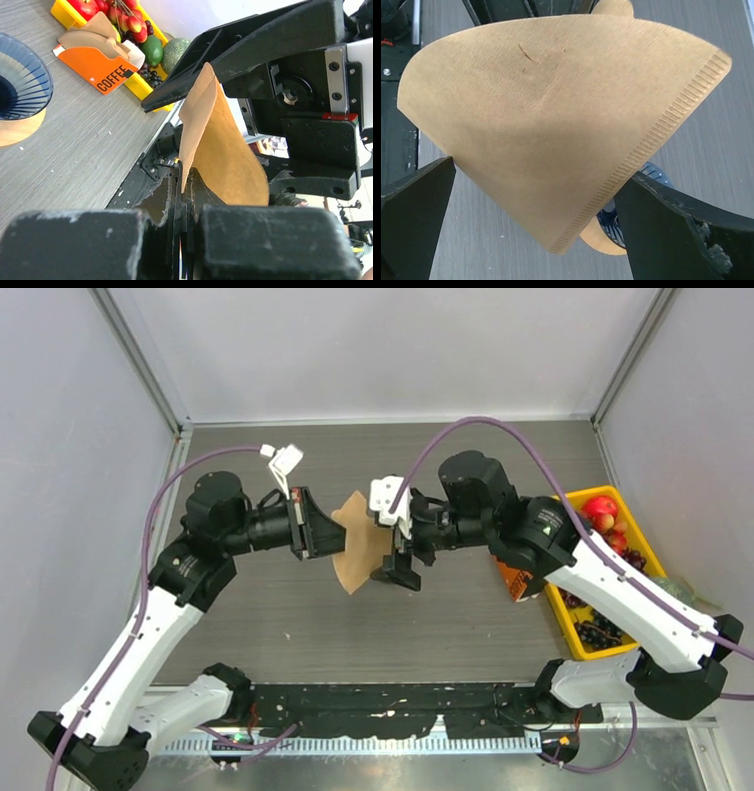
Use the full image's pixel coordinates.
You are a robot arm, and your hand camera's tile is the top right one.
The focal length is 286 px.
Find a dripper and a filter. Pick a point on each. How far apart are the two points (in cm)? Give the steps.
Dripper: pixel (615, 238), depth ≈ 28.9 cm
Filter: pixel (557, 104), depth ≈ 11.1 cm
Difference in the image plane ≈ 14.0 cm
Depth difference = 28.9 − 11.1 = 17.8 cm
Distance = √(difference in the image plane² + depth difference²) = √(14.0² + 17.8²) = 22.6 cm
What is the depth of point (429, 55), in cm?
11.3
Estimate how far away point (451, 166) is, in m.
0.15
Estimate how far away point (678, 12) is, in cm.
60.8
